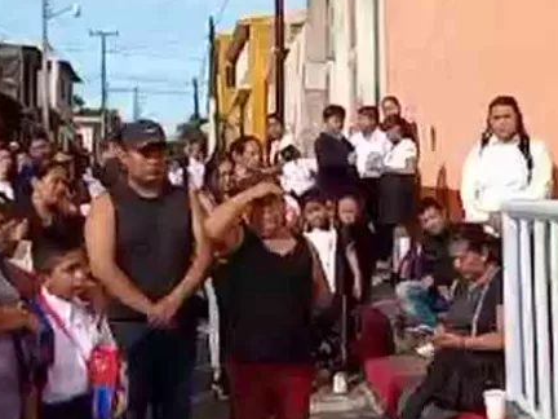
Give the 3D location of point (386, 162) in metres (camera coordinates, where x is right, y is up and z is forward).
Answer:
(0.88, 0.38, 14.78)

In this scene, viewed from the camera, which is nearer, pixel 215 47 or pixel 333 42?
pixel 333 42

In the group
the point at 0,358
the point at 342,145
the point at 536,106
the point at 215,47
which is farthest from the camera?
the point at 215,47

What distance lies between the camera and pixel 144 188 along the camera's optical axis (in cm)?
724

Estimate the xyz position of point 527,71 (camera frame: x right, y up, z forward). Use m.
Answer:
(1.64, 0.91, 11.95)

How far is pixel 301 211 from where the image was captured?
10.9 m

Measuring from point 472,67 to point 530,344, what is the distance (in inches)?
309

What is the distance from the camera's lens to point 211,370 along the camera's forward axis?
471 inches

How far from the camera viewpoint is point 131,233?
7175mm

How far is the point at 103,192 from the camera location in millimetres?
7639

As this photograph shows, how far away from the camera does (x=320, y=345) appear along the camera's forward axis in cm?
1120

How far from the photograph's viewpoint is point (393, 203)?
47.8ft

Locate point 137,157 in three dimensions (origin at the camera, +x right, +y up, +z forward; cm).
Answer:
(-56, 21, 717)

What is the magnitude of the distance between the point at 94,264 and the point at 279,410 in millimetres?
943

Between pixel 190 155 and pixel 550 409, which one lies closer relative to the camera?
pixel 550 409

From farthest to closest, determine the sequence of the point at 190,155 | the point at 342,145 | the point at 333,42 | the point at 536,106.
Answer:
the point at 333,42
the point at 190,155
the point at 342,145
the point at 536,106

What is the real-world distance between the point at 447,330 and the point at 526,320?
2.62 ft

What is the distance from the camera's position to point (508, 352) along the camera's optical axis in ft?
23.5

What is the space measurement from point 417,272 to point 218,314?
16.5ft

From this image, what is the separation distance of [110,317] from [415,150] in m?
8.13

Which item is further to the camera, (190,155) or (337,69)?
(337,69)

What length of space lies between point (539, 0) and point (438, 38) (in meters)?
4.97

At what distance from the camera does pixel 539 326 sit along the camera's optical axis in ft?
21.8
